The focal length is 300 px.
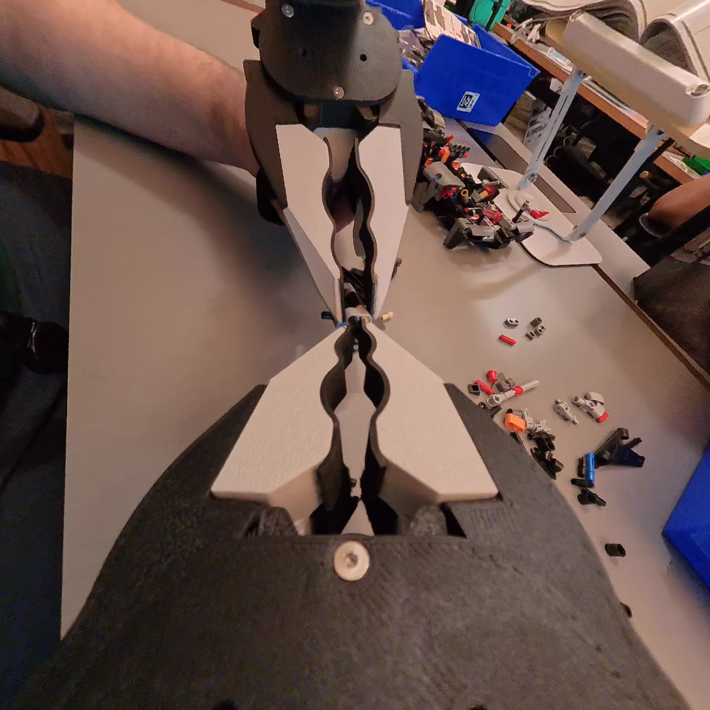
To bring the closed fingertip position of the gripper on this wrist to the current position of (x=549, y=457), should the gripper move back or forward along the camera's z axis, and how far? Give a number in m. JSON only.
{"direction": "forward", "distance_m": 0.064}

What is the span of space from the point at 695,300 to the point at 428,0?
27.95 inches

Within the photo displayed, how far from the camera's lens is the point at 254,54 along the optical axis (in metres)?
0.446

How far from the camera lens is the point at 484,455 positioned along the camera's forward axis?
72mm

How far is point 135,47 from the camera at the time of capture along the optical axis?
221 mm

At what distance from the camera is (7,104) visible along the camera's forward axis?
31.6 centimetres

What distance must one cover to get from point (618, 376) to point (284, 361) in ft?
1.117

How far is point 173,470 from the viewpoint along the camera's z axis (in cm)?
6.8

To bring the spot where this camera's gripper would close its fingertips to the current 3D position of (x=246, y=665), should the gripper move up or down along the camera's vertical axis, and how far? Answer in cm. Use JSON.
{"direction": "down", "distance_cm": 5.6}

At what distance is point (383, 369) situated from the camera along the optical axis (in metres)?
0.101

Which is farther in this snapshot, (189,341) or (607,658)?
(189,341)

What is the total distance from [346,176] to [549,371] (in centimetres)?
24.5

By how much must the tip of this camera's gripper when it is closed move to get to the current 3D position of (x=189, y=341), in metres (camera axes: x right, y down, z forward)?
(-0.103, 0.007, 0.032)

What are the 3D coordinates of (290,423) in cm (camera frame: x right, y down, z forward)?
(-1.7, 1.8, 8.0)

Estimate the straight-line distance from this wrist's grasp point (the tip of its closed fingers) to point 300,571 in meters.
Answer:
0.116

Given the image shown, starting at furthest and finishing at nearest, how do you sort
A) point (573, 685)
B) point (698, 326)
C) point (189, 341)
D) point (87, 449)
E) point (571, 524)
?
1. point (698, 326)
2. point (189, 341)
3. point (87, 449)
4. point (571, 524)
5. point (573, 685)

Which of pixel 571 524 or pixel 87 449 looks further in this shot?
pixel 87 449

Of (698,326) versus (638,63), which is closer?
(638,63)

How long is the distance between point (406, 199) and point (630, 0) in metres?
0.377

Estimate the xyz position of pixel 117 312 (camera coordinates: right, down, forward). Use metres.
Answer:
(-0.143, -0.026, 0.179)

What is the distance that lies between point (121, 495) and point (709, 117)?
1.709 ft

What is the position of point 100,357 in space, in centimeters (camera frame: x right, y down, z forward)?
(-14.0, 0.1, 16.3)

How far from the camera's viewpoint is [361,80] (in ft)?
0.502

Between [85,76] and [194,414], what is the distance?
0.924ft

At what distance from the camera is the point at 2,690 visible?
0.143 metres

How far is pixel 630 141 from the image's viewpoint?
1368mm

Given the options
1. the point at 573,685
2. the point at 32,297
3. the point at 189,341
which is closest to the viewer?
the point at 573,685
